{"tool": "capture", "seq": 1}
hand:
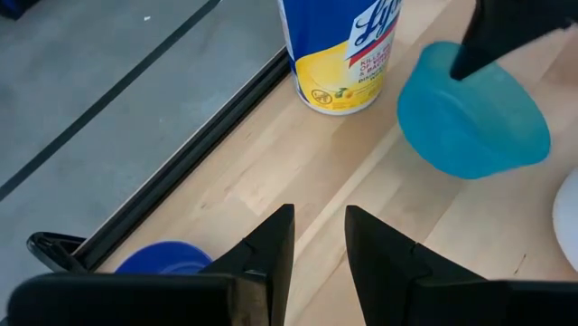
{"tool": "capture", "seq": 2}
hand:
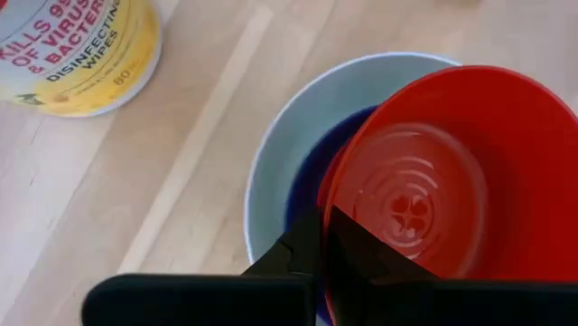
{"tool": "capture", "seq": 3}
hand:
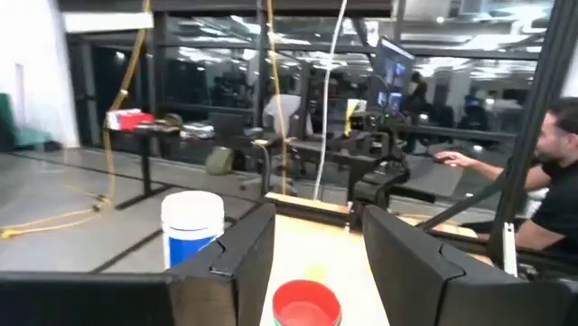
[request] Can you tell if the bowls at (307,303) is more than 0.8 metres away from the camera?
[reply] No.
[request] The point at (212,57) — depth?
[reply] Around 3.752 metres.
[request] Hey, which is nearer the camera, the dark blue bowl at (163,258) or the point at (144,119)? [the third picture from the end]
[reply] The dark blue bowl at (163,258).
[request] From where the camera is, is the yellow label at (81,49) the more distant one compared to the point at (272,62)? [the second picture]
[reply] No.
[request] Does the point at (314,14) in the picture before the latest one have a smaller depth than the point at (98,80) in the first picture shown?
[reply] Yes.
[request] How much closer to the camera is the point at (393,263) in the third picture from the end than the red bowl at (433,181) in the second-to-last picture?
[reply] 0.073 metres.
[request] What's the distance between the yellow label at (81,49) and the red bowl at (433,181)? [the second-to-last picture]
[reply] Around 0.170 metres.
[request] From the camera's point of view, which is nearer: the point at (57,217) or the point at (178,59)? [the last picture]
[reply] The point at (57,217).
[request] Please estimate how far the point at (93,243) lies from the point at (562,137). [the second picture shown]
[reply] Around 0.250 metres.
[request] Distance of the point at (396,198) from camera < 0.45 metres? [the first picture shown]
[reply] Yes.
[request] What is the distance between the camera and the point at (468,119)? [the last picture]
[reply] Around 3.221 metres.
